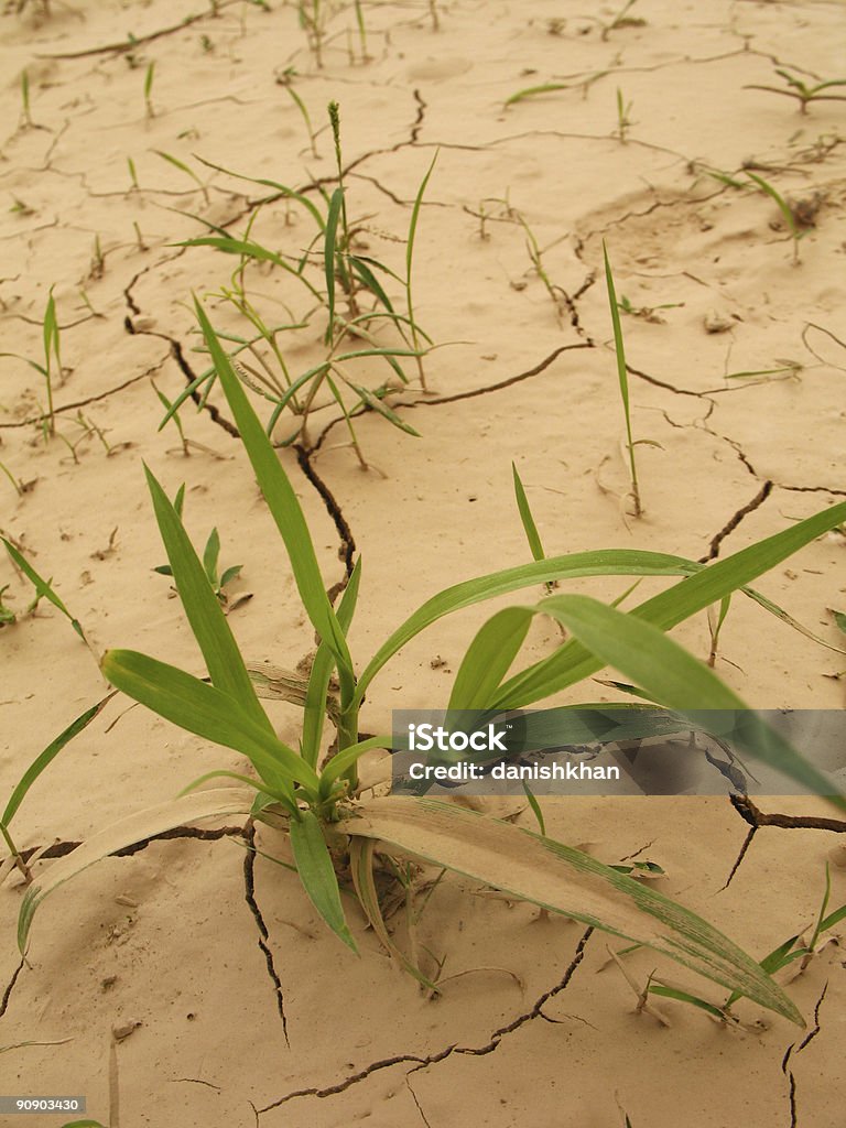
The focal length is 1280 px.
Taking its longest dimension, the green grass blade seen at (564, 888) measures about 17.0 cm.
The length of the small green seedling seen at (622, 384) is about 12.5 cm.
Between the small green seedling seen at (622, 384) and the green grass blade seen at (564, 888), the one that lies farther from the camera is the small green seedling.
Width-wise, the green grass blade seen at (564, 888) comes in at 2.3 cm.
